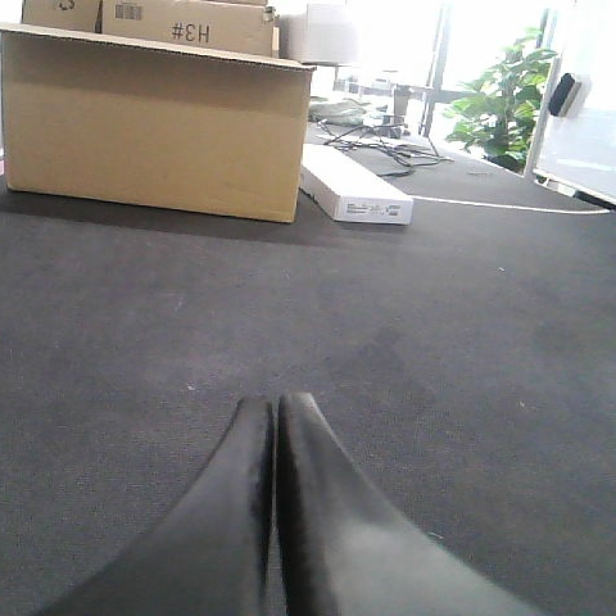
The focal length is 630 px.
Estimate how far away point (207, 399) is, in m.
0.485
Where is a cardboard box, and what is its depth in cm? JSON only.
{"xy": [126, 121], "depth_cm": 94.3}
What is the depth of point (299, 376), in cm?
53.7
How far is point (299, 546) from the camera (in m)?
0.081
